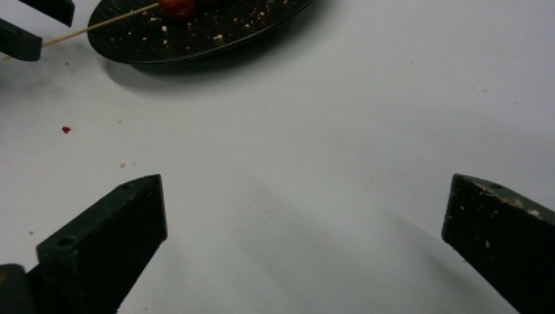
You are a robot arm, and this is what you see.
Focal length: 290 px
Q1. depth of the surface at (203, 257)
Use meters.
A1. 0.124

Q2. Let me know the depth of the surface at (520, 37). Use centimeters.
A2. 16.2

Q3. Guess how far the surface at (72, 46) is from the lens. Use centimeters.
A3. 26.9

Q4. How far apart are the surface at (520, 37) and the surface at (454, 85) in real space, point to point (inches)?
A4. 2.2

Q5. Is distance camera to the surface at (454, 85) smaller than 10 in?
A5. Yes.

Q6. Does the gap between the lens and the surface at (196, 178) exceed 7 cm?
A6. Yes.

